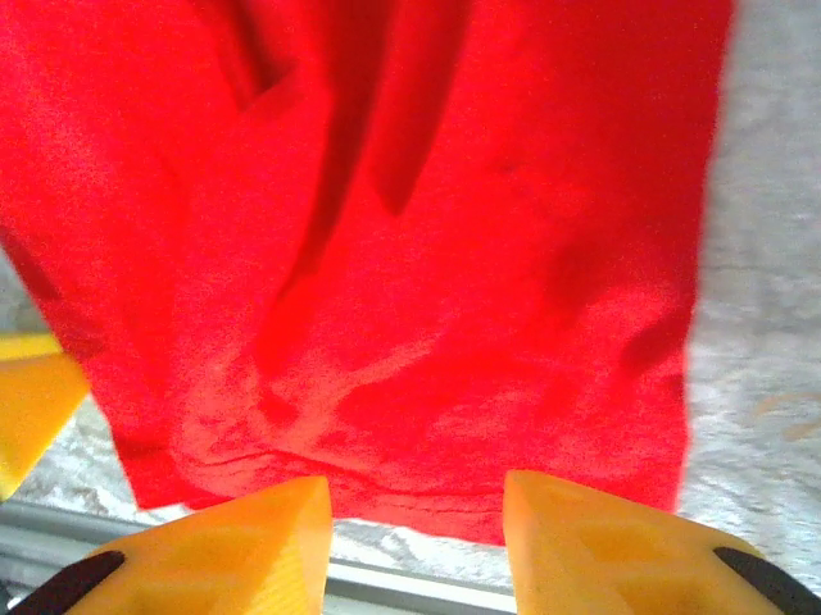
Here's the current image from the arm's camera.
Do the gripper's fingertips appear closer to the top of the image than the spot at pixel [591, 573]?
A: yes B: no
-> A
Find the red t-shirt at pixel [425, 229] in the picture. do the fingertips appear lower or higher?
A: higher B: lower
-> B
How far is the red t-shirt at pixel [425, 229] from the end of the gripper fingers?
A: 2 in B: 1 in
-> A
